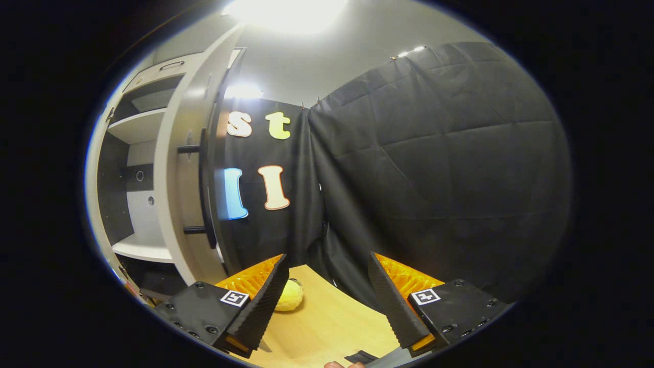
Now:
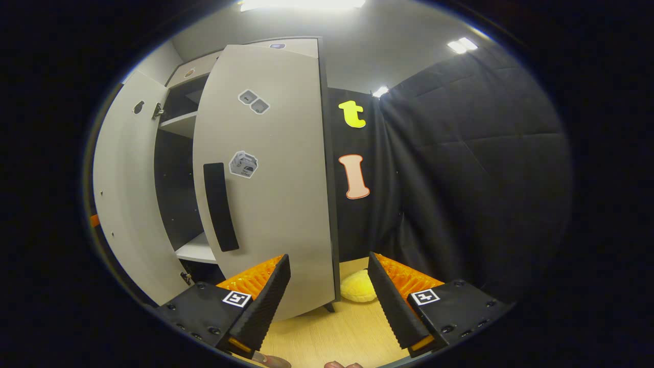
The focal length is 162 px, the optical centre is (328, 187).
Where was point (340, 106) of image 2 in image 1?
[267, 117]
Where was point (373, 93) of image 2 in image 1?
[304, 104]
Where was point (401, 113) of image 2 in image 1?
[325, 123]
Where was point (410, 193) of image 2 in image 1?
[332, 202]
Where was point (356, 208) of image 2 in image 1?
[276, 219]
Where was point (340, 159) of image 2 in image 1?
[259, 170]
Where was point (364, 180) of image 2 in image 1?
[284, 190]
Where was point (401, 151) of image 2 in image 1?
[322, 161]
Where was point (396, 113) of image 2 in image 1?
[321, 123]
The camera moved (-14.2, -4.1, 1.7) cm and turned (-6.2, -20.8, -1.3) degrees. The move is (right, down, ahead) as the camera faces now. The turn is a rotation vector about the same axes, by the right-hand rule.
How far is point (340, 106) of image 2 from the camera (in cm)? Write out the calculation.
In image 1: (267, 117)
Lens distortion: too large to triangulate
Depth by eye ≈ 104.5 cm
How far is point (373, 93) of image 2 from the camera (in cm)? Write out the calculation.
In image 1: (304, 104)
Lens distortion: too large to triangulate
Depth by eye ≈ 124.1 cm
